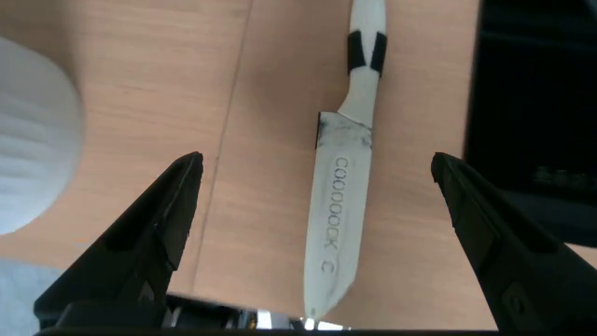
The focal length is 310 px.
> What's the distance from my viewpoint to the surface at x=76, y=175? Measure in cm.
26.3 centimetres
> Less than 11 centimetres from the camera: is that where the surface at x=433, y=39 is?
no
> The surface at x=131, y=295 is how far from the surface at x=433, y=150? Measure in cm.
24.5 centimetres
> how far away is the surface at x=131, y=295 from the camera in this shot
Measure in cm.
6.8 centimetres
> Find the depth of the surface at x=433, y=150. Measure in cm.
25.6 centimetres
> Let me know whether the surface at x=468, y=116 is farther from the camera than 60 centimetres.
no
